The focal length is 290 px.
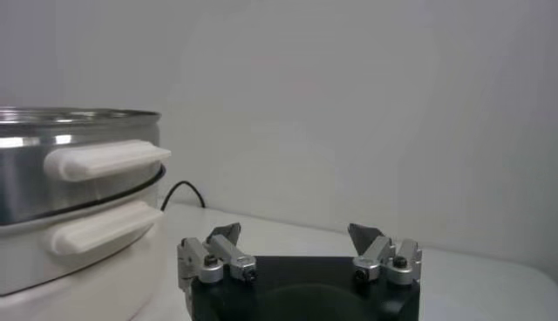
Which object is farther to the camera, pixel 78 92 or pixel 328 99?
pixel 78 92

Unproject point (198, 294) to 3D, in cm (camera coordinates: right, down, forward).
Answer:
(-3.9, 6.2, 13.3)

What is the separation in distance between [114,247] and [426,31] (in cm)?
49.6

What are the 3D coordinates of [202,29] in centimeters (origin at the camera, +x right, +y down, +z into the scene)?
(-15.9, -26.5, 56.8)

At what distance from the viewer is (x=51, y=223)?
8.48 inches

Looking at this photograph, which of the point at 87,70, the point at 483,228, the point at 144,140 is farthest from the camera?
the point at 87,70

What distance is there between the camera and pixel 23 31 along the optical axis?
0.76 meters

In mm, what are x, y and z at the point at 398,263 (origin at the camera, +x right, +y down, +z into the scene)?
(61, 54, 150)

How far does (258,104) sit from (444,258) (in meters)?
0.42

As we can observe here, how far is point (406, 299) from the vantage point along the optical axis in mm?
133

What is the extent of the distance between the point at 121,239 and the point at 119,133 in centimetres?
10.2

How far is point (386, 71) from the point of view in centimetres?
46.0

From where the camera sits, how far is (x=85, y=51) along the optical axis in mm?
693

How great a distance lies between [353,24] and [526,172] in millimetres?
345

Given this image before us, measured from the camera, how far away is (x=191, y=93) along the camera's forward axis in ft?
1.98

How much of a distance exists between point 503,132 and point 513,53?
11.0 centimetres

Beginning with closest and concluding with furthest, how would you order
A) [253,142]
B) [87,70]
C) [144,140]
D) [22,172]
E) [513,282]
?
[22,172], [144,140], [513,282], [253,142], [87,70]

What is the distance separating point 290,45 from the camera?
50.9cm

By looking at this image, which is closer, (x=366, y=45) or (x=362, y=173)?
(x=366, y=45)

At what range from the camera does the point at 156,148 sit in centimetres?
26.9

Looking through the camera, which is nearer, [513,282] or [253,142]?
[513,282]

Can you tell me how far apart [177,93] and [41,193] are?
0.45m

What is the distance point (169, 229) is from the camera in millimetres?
531
